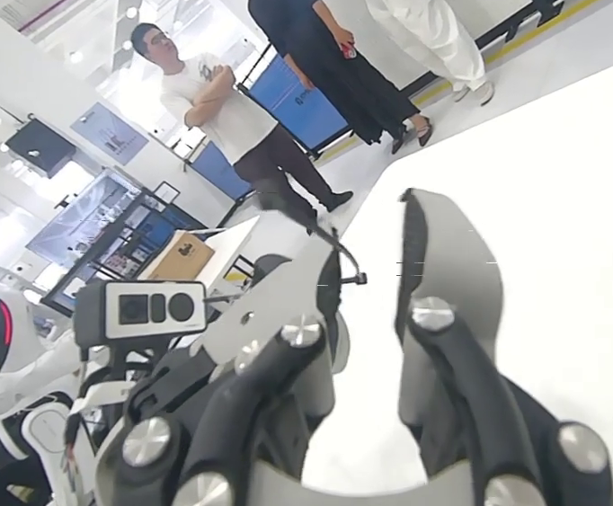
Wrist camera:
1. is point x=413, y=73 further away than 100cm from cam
Yes.
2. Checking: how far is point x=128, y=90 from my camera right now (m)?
5.028m.
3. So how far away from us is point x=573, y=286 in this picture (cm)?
28.0cm.
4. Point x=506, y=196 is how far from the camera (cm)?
40.7cm.
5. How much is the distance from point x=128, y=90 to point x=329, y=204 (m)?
3.565m.
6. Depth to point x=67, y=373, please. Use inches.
59.0in.
